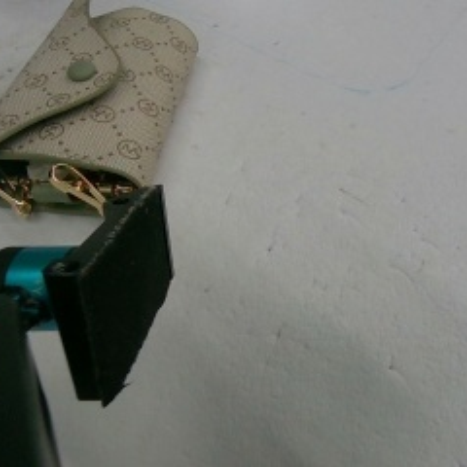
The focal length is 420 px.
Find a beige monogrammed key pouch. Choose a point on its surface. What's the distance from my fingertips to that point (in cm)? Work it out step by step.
Where the fingertips would meet: at (322, 257), depth ≈ 11.2 cm
Beige monogrammed key pouch: at (65, 146), depth ≈ 14.4 cm
Ahead = object depth - fingertip depth = 14.4 - 11.2 = 3.2 cm
Right of the fingertips ≈ -8.5 cm
Down from the fingertips ≈ -3.6 cm
Straight-line distance = √(ahead² + right² + down²) = √(3.2² + (-8.5)² + (-3.6)²) = 9.8 cm
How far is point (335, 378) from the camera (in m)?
0.13
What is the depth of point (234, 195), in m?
0.17
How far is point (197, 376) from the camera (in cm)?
12.8
